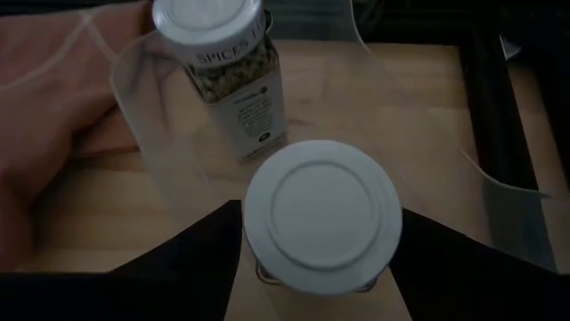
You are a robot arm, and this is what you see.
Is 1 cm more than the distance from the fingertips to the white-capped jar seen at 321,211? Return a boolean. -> false
